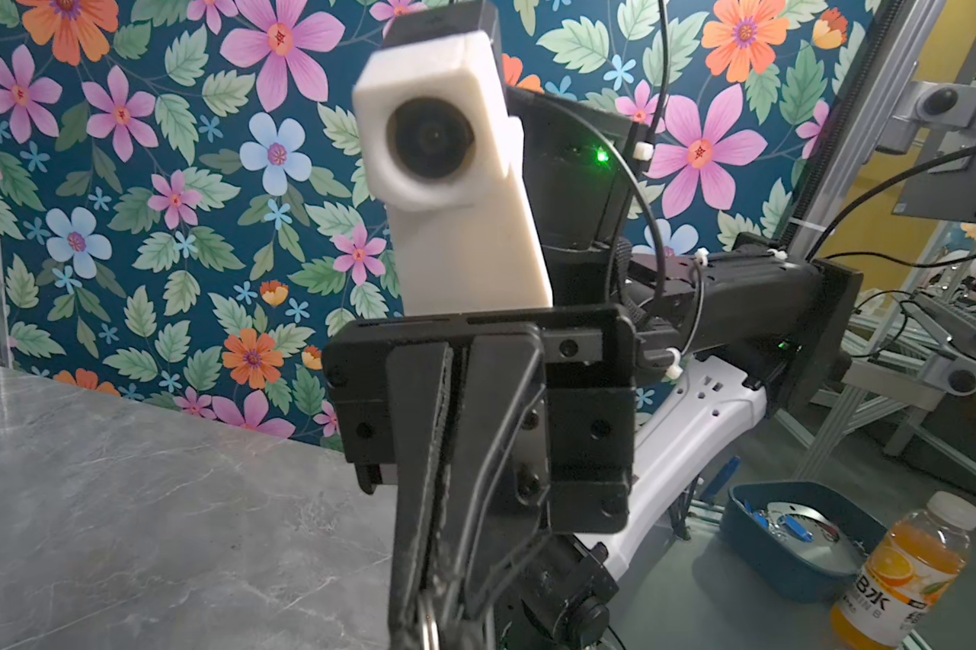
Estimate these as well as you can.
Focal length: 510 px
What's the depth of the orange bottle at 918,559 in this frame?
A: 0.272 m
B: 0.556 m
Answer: B
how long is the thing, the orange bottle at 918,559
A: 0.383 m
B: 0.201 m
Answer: B
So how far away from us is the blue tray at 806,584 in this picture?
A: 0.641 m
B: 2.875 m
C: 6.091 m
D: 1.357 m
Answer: A
